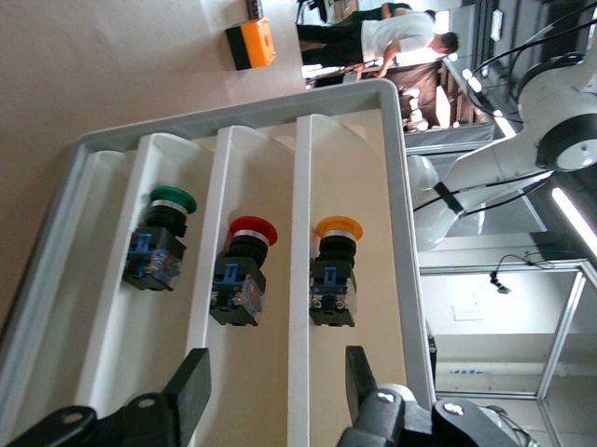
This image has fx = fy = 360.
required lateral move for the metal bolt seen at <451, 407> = right
